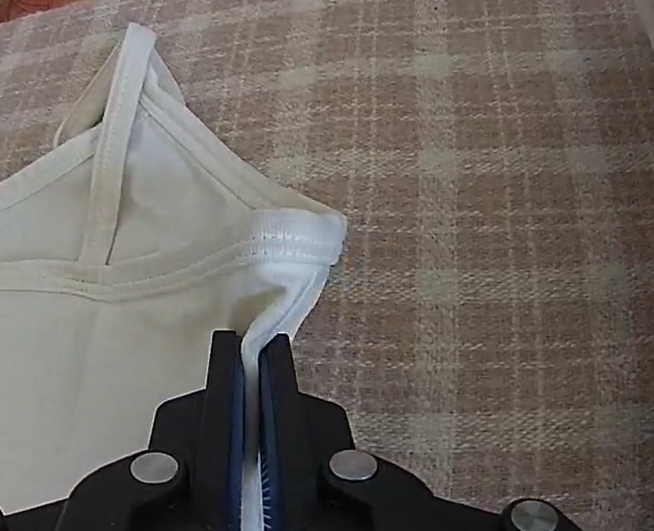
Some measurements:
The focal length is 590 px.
> What's the distance from my viewpoint to pixel (x=548, y=376)? Tell me briefly.
It's roughly 13.8 cm from the lens.
> From the viewpoint of this shot, is pixel (x=38, y=257) under 9 cm away?
No.
> For pixel (x=22, y=149) and pixel (x=64, y=313), which is farther from the camera? Tell me briefly.
Pixel (x=22, y=149) sits farther back.
> how far away is pixel (x=379, y=69) from the camera in this shot
Tell me briefly.
Estimated at 18.8 cm.
